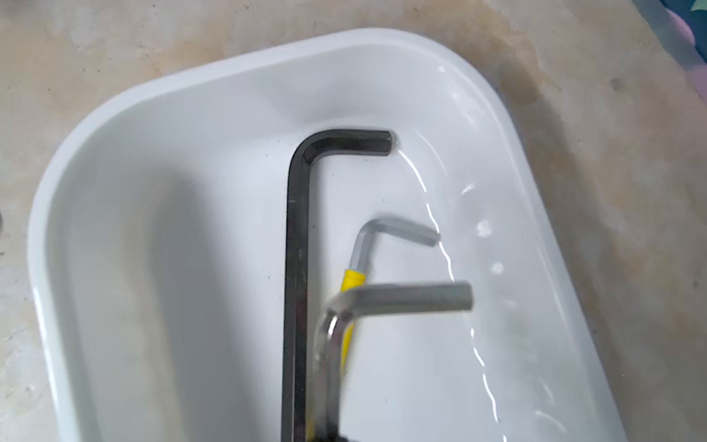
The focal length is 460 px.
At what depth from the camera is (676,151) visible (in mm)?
263

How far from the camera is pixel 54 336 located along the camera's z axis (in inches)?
5.04

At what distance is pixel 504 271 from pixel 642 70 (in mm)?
160

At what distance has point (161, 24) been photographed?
21.3 cm

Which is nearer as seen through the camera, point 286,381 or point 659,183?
point 286,381

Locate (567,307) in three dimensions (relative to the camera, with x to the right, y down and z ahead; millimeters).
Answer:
(70, 27, 162)

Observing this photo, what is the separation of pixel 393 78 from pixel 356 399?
4.99 inches

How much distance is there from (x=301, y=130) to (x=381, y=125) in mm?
36

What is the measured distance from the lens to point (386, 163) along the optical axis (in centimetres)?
22.0

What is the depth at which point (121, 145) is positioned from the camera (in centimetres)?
15.3

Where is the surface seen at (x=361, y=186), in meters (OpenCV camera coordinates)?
(0.003, -0.015, 0.216)

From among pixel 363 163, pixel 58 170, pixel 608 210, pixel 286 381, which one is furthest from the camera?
pixel 608 210

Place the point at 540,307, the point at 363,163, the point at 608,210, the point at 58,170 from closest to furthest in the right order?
the point at 58,170 < the point at 540,307 < the point at 363,163 < the point at 608,210

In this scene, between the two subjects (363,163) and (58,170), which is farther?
(363,163)

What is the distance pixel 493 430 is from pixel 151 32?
233 mm

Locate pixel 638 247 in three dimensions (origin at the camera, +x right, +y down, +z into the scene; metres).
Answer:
(0.142, 0.012, 0.248)

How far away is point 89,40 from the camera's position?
205mm

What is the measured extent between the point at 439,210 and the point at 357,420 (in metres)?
0.094

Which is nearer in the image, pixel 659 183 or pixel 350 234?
pixel 350 234

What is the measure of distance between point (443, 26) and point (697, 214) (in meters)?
0.160

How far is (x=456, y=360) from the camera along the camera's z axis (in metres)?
0.212

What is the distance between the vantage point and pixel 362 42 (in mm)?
161

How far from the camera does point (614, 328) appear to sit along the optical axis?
0.238 meters
